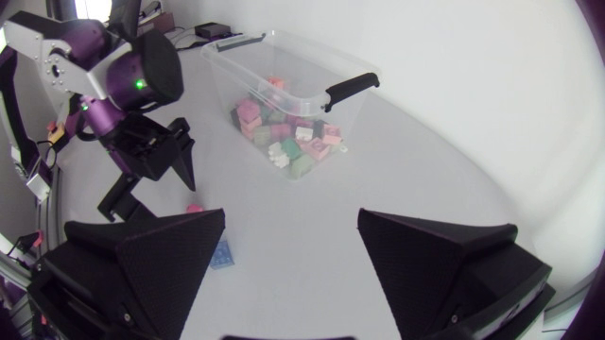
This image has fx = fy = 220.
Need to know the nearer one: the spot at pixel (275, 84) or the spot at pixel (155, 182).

Should be the spot at pixel (155, 182).

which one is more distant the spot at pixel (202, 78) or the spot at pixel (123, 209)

The more distant is the spot at pixel (202, 78).

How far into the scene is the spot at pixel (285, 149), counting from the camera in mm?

I'd say 313 millimeters.

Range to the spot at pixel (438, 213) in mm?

330 millimeters.

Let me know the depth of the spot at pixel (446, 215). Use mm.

326 millimeters.

